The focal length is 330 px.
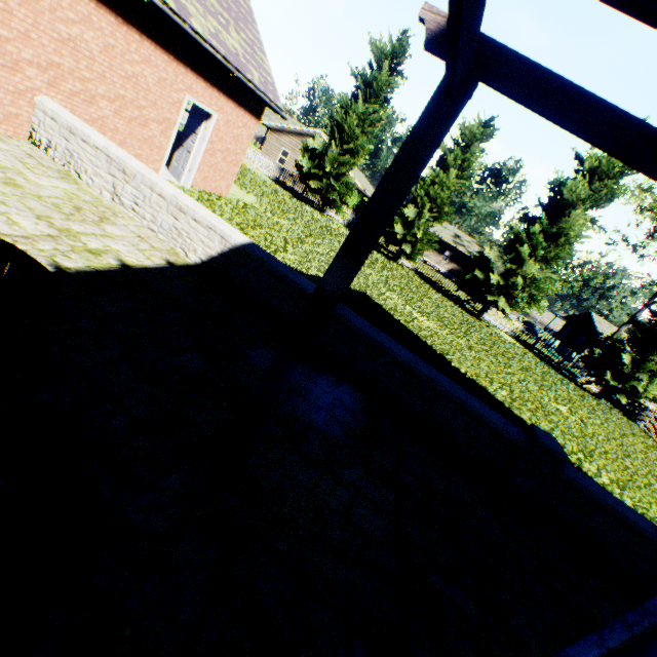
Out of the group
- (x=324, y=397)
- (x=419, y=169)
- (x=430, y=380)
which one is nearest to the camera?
(x=419, y=169)

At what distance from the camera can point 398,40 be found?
2091 cm

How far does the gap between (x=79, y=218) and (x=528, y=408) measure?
1124 centimetres

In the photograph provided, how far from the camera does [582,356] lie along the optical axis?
74.8 ft

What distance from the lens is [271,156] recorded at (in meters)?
34.5

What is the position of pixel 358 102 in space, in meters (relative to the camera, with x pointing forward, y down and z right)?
(21.27, -14.65, 1.96)

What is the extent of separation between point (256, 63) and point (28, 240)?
9379 millimetres

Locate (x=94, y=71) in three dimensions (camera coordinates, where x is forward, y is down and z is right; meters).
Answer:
(6.18, -4.83, -4.39)

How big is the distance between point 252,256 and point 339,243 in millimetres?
12353

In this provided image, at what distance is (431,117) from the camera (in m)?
1.74

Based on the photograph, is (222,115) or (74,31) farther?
(222,115)

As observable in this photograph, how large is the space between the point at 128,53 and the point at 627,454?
18809 mm

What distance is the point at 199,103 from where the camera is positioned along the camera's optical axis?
8469mm

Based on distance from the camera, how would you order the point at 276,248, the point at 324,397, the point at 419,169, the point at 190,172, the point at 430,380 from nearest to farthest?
1. the point at 419,169
2. the point at 324,397
3. the point at 430,380
4. the point at 276,248
5. the point at 190,172

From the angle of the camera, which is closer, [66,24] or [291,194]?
[66,24]

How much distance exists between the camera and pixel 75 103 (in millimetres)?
6219

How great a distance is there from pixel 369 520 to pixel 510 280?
22019mm

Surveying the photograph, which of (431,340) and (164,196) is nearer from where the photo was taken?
(164,196)

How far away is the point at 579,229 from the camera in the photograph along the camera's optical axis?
62.8 feet

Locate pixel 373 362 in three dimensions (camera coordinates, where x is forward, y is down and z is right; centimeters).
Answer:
(494, 52, 67)

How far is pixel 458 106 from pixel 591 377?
2936 centimetres

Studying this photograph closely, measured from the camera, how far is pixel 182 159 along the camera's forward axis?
997cm

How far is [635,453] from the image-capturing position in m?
13.0
